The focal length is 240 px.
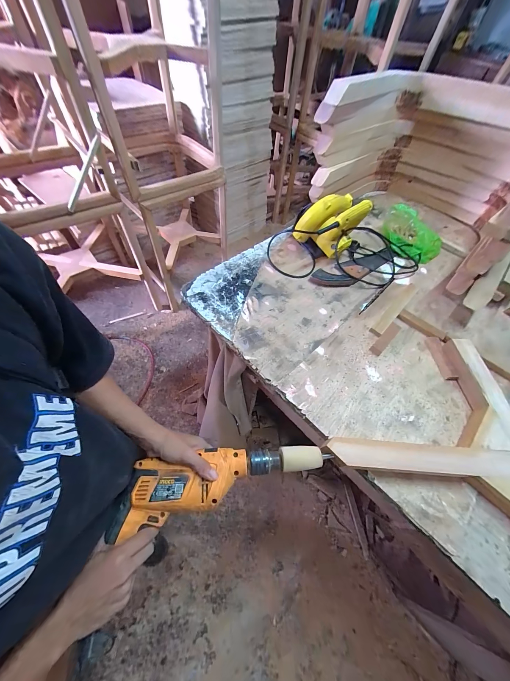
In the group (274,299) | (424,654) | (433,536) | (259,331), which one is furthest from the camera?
(424,654)

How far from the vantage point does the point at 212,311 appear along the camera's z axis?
63.2 centimetres

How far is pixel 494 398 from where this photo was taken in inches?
19.88

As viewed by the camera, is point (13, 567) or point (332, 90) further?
point (332, 90)

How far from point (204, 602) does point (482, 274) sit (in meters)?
1.387

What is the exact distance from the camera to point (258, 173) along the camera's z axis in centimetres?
182.7

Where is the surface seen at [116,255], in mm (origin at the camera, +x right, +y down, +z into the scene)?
(-984, -599, 1717)

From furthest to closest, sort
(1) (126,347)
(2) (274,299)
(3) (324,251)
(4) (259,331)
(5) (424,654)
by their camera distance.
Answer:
(1) (126,347), (5) (424,654), (3) (324,251), (2) (274,299), (4) (259,331)

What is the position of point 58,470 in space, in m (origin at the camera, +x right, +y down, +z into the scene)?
(-0.170, 0.112, 0.210)

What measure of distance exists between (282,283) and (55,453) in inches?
24.57

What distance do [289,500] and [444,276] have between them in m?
1.049

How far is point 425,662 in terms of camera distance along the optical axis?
0.830m

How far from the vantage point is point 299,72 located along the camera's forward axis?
1525mm

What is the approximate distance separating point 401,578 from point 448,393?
0.889 meters

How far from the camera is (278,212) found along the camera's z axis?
2167 mm

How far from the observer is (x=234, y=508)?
1027 mm

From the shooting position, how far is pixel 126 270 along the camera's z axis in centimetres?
133.7

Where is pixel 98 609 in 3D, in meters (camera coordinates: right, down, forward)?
(-0.191, 0.329, 0.296)

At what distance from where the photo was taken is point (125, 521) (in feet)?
1.158

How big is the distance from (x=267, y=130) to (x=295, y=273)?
5.213ft

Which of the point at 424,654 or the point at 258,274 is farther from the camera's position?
the point at 424,654

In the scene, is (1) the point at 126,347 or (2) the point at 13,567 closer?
(2) the point at 13,567

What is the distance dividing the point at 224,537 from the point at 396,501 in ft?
2.722
